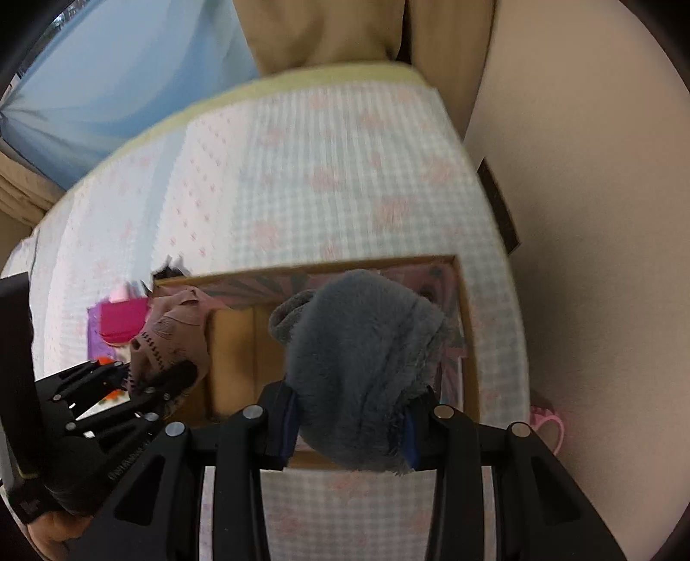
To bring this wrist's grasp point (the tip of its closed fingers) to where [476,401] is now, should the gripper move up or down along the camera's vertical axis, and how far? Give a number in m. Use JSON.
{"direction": "down", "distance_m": 0.044}

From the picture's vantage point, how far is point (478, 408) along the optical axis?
0.16 metres

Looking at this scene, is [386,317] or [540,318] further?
[540,318]

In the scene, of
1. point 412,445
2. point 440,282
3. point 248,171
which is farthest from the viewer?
point 248,171

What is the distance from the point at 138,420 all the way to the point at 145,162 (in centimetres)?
59.0

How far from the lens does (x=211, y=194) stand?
1.170 feet

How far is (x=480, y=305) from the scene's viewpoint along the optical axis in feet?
0.89

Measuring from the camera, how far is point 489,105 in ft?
1.33

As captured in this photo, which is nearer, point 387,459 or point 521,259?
point 387,459

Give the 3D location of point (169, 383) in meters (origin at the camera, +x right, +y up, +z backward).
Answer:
(-0.114, -0.059, -0.137)

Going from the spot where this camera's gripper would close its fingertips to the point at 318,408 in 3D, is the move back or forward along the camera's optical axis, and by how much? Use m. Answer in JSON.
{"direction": "back", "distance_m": 0.037}

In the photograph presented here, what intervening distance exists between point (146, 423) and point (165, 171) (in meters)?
0.49

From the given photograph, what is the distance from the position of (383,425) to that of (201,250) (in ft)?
1.14

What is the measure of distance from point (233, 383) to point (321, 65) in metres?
0.64

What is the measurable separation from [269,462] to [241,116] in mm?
538

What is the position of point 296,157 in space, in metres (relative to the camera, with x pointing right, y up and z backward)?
(-0.072, 0.201, -0.352)

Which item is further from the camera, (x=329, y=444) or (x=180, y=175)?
(x=180, y=175)

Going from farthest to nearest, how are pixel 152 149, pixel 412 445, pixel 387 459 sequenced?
1. pixel 152 149
2. pixel 387 459
3. pixel 412 445

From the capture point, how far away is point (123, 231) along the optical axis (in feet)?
1.23

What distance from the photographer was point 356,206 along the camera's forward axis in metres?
0.32

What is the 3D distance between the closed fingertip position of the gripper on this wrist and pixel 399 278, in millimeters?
120

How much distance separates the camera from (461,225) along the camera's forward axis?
0.30 metres

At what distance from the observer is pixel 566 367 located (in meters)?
0.31

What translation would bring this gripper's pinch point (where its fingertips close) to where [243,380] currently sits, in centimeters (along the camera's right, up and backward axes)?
(-11.7, -6.5, -14.9)

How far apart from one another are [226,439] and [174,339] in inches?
5.12

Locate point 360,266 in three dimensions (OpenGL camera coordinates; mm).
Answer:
(12, 21, -211)

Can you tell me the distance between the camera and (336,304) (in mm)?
103
